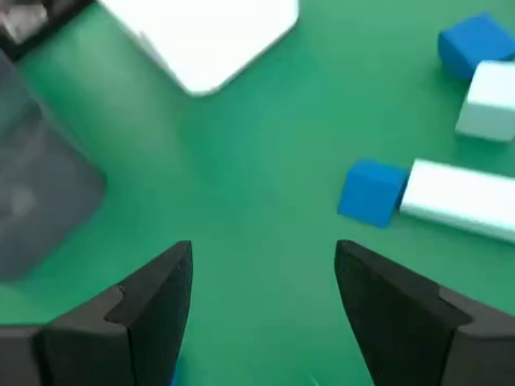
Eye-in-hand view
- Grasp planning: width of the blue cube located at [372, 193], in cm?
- approx. 3.1 centimetres
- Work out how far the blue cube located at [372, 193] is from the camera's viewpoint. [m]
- approx. 0.198 metres
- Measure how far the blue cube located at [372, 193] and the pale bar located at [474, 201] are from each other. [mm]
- approx. 49 millimetres
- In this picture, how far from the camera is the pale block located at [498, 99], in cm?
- approx. 18.3 centimetres
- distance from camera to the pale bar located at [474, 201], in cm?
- approx. 17.7 centimetres
